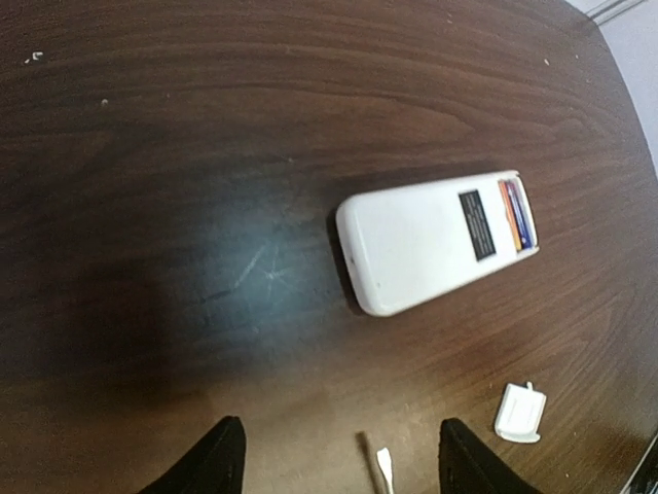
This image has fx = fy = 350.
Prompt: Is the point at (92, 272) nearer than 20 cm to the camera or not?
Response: Yes.

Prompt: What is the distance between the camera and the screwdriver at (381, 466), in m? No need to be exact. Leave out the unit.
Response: 0.16

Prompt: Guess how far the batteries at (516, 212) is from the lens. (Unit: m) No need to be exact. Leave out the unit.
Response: 0.19

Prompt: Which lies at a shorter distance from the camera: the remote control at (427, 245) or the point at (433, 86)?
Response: remote control at (427, 245)

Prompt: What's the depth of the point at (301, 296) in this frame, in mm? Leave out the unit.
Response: 151

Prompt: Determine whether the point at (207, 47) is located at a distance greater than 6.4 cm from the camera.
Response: Yes.

